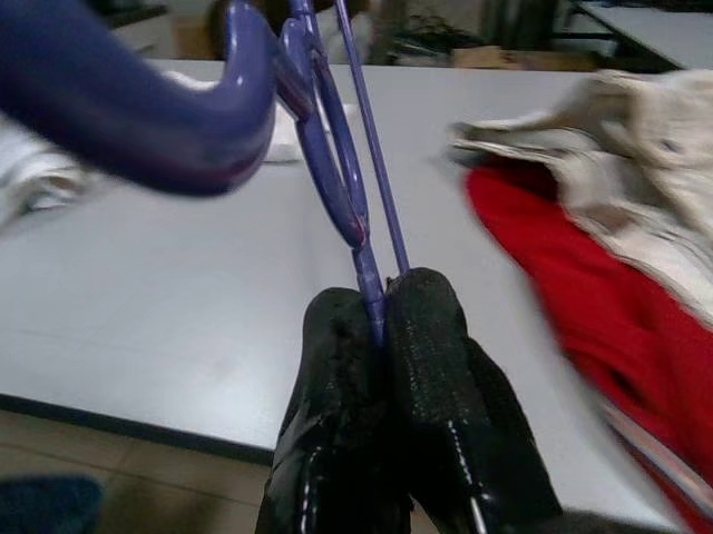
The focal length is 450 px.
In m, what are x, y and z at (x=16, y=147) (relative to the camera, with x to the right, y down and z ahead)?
(-0.259, -0.088, 0.339)

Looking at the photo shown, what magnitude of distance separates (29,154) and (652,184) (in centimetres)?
47.9

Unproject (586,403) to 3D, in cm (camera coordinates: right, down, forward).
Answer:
(12.2, 7.5, 24.2)

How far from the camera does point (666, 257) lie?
1.052 feet

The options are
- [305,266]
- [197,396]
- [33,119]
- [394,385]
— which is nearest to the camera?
[33,119]

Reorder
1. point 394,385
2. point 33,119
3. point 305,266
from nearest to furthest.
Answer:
point 33,119
point 394,385
point 305,266

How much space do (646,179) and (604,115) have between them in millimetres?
61

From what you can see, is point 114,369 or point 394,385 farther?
point 114,369

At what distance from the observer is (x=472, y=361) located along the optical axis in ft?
0.214

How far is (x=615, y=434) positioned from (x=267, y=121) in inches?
9.56

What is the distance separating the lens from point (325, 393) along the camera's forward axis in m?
0.062

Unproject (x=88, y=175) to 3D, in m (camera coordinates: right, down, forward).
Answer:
(-0.205, -0.067, 0.340)

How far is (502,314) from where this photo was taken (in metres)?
0.288

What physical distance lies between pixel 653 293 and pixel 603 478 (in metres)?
0.135

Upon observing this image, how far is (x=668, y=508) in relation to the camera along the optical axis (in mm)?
199

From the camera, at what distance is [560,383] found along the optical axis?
25.0 centimetres

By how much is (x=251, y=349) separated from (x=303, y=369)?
0.581 ft

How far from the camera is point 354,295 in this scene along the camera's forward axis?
0.086 metres

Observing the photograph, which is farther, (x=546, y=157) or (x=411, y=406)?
(x=546, y=157)

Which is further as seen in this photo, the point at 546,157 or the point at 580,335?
the point at 546,157

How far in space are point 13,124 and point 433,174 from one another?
0.409m

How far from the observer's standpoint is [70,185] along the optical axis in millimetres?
329

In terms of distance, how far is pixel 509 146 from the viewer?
0.426 meters
